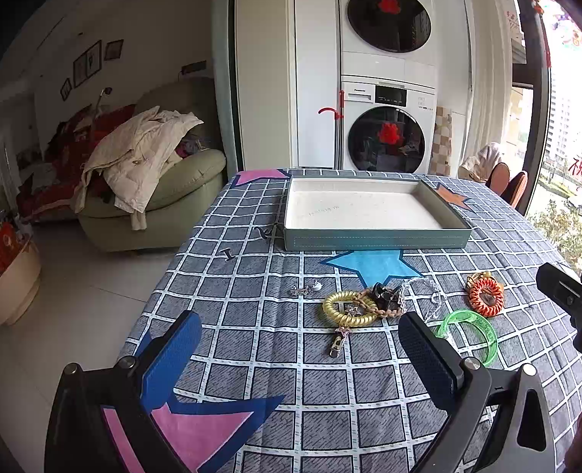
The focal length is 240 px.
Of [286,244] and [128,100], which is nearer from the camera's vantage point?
[286,244]

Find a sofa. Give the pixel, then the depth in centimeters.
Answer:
[155,197], 93.7 centimeters

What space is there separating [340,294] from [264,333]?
90 mm

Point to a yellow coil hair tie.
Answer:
(344, 308)

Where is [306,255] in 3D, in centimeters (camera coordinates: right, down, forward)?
(2.1, 2.6, 31.3)

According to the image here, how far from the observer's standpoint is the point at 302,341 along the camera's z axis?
0.204 metres

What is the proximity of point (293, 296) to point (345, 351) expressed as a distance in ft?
0.280

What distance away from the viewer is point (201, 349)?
0.200 m

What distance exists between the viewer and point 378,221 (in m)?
0.371

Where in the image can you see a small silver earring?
(306, 288)

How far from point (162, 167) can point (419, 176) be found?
3.446 feet

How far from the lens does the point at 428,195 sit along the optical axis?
431 mm

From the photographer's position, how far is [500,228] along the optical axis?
352 millimetres

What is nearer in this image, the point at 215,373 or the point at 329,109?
the point at 215,373

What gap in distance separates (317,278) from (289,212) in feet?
0.443

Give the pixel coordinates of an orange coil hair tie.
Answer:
(487, 296)

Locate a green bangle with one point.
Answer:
(473, 334)

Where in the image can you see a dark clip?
[380, 295]

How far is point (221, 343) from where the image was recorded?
8.12 inches

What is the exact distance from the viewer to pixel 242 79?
0.960 metres

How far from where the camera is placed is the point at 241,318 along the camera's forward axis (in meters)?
0.232

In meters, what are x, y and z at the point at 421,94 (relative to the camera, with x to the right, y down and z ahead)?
(0.771, -0.864, 1.061)
